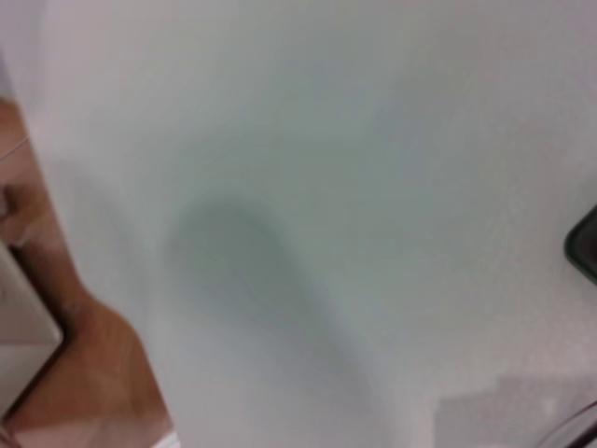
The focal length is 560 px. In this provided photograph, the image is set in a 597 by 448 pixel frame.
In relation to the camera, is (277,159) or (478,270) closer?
(478,270)

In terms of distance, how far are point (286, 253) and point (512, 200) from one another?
11.6cm

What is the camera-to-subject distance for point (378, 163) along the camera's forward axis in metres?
0.293

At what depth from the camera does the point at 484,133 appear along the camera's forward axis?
0.907ft

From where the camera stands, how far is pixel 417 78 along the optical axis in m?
0.294

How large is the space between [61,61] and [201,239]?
17.1cm

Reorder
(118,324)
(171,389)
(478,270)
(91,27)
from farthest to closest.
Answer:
1. (118,324)
2. (91,27)
3. (171,389)
4. (478,270)

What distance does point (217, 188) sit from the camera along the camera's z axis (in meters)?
0.324

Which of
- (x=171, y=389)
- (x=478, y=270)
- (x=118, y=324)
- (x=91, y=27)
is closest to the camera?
(x=478, y=270)

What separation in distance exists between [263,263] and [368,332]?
68 mm

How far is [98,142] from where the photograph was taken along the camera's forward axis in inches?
14.17

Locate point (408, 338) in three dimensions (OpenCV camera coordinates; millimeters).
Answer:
(50, 54, 272)

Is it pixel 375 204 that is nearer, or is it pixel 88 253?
pixel 375 204

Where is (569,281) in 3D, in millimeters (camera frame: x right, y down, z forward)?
(117, 24, 252)

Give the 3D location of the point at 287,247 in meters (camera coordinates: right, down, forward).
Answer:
(-0.009, 0.012, 0.302)

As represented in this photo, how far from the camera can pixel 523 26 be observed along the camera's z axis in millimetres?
279

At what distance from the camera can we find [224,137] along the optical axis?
12.93 inches

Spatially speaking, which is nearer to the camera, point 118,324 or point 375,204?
point 375,204

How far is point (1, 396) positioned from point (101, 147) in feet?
2.813

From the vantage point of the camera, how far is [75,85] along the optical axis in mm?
375

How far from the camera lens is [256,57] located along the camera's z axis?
1.087 feet

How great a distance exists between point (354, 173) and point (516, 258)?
0.090m

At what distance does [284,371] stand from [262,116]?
5.59 inches
